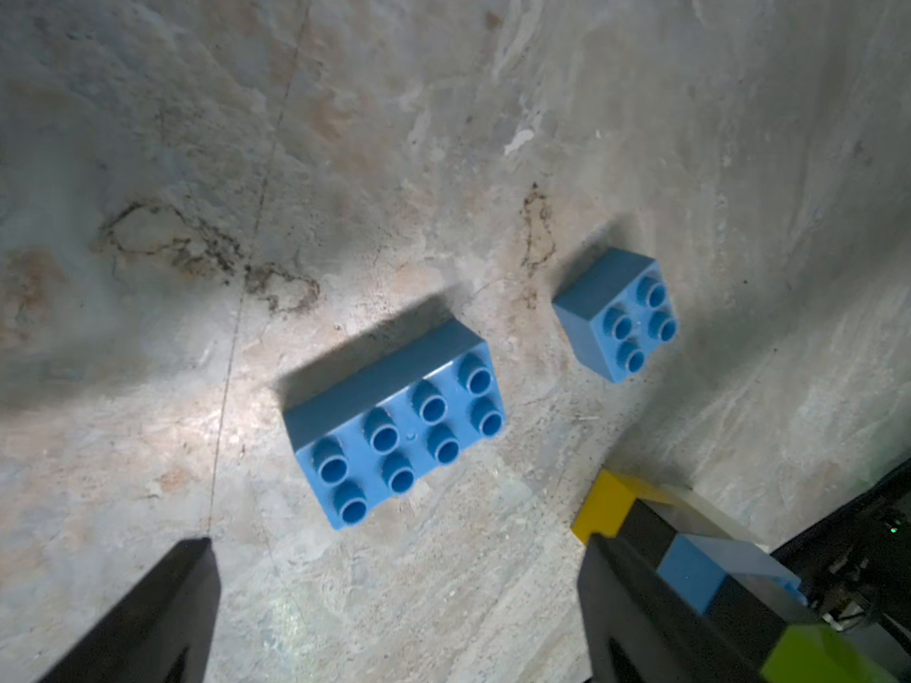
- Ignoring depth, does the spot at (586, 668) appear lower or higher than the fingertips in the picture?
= lower
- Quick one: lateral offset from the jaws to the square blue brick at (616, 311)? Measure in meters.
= right 0.073
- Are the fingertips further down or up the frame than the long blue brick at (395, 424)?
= down
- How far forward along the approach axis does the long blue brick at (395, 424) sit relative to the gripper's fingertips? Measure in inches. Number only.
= 1.6
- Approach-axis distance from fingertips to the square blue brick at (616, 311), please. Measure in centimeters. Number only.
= 7.3
